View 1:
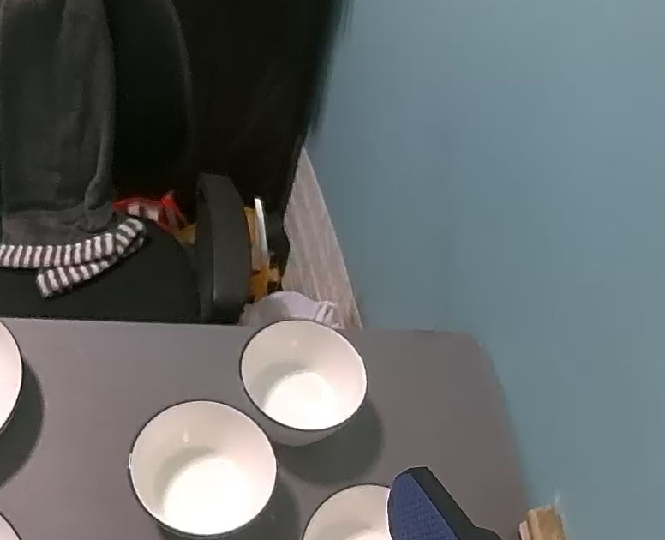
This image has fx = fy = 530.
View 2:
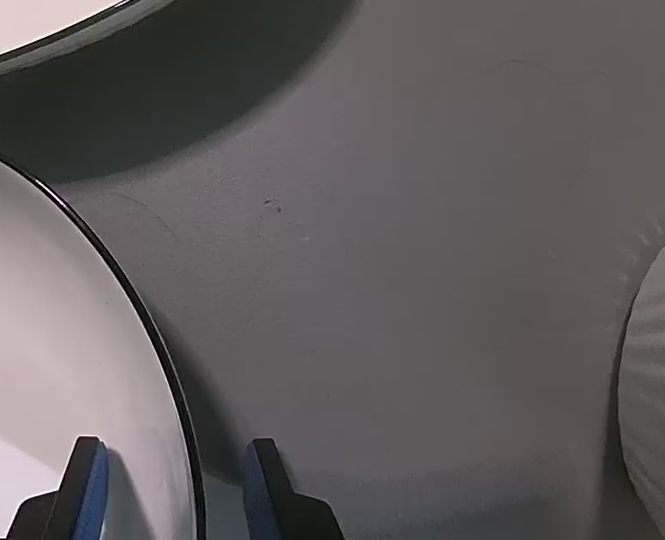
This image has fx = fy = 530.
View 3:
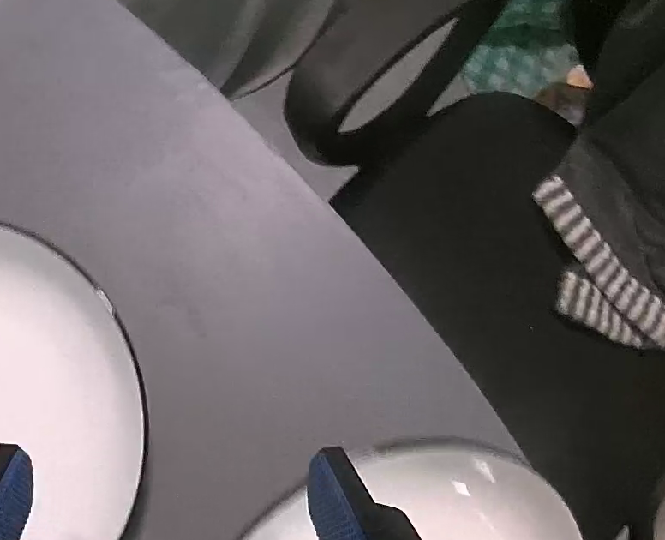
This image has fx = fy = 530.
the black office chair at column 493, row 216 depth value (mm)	506
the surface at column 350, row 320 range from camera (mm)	224
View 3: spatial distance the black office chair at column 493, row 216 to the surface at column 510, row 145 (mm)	88
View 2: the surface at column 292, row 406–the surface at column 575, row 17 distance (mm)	153
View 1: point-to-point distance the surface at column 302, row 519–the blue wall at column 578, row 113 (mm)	436
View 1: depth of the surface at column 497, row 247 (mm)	586
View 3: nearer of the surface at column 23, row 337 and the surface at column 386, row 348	surface at column 23, row 337
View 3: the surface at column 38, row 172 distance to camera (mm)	212
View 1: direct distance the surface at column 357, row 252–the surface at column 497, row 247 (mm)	419
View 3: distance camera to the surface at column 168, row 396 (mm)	201
